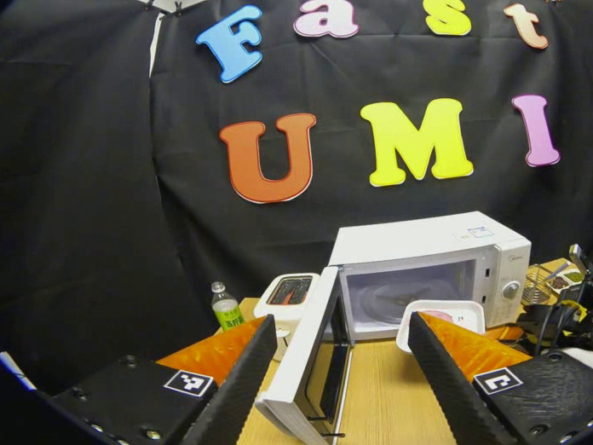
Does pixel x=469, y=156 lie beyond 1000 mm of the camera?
no
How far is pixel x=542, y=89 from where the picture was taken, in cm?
54.9 cm
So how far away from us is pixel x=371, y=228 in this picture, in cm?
65.9 cm
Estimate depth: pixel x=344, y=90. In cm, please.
74.6 cm
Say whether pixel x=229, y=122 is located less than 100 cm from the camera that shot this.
yes
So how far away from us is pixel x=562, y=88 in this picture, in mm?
506 mm
